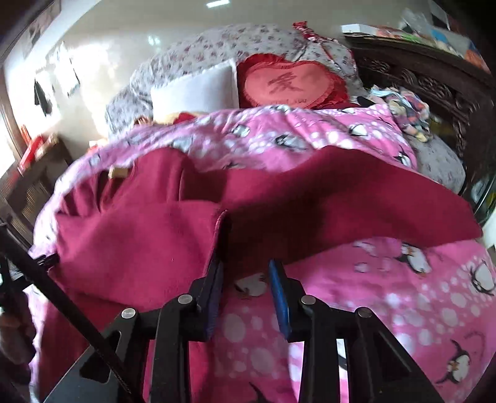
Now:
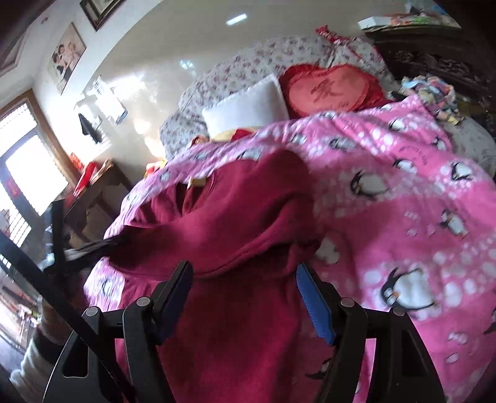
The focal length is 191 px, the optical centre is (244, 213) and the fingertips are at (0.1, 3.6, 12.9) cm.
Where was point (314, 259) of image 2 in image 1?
[234, 288]
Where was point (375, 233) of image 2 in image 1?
[316, 266]
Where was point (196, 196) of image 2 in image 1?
[115, 189]
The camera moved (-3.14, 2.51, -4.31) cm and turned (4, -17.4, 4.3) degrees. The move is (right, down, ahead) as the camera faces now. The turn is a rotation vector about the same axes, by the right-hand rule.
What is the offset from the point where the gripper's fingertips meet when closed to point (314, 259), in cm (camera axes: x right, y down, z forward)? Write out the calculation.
Match in image 1: (234, 288)
Lens distortion: small
Without the rotation = (234, 288) rotated by (-4, 17.4, -4.3) degrees = (300, 305)
Parallax in y = 305 - 259 = 46 px
Pixels from centre = 305 - 213 = 92 px
Depth = (focal length * move down - pixels from centre * move ahead) / parallax = (191 * 2.51 - 92 * (-4.31)) / 46 = (479.41 - (-396.52)) / 46 = 875.93 / 46 = 19.0 cm
Right of the camera ≈ 7.4 cm
Down from the camera ≈ 4.8 cm
Offset = (right, down, depth) - fingertips = (7.4, 4.8, 19.0) - (0.1, 3.6, 12.9) = (7.3, 1.2, 6.1) cm
Between the fingers? no
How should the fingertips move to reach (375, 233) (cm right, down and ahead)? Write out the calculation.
Match in image 1: (316, 266)
Lens distortion: large, but it has little effect on this depth
Without the rotation = (316, 266) rotated by (-4, 17.4, -4.3) degrees = (402, 283)
Parallax in y = 283 - 233 = 50 px
Pixels from centre = 283 - 213 = 70 px
Depth = (focal length * move down - pixels from centre * move ahead) / parallax = (191 * 2.51 - 70 * (-4.31)) / 50 = (479.41 - (-301.7)) / 50 = 781.11 / 50 = 15.6 cm
Right of the camera ≈ 12.9 cm
Down from the camera ≈ 2.0 cm
Offset = (right, down, depth) - fingertips = (12.9, 2.0, 15.6) - (0.1, 3.6, 12.9) = (12.8, -1.6, 2.7) cm
Between the fingers? no
